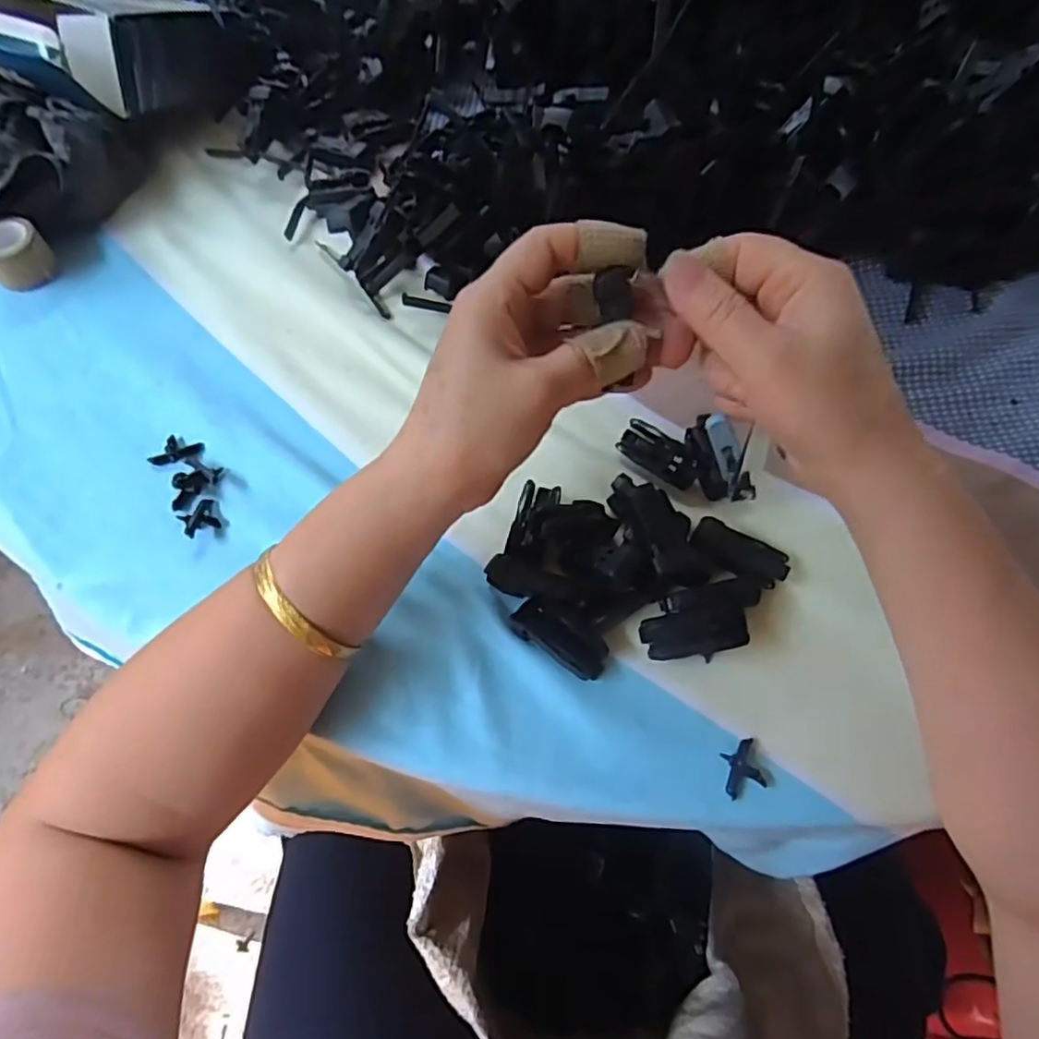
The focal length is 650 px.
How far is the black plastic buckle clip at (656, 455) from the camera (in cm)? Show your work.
Edge pixels: (620, 437), (696, 479)
Real size ≈ 4.6 cm
Size in the image = √((696 − 620)² + (479 − 437)²) = 87 px
Distance from the camera = focal length × real size ÷ size in the image = 650 × 4.6 ÷ 87 = 34.4 cm
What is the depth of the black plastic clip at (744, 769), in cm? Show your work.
Edge pixels: (747, 738), (764, 787)
Real size ≈ 2.3 cm
Size in the image = √((764 − 747)² + (787 − 738)²) = 52 px
Distance from the camera = focal length × real size ÷ size in the image = 650 × 2.3 ÷ 52 = 28.7 cm
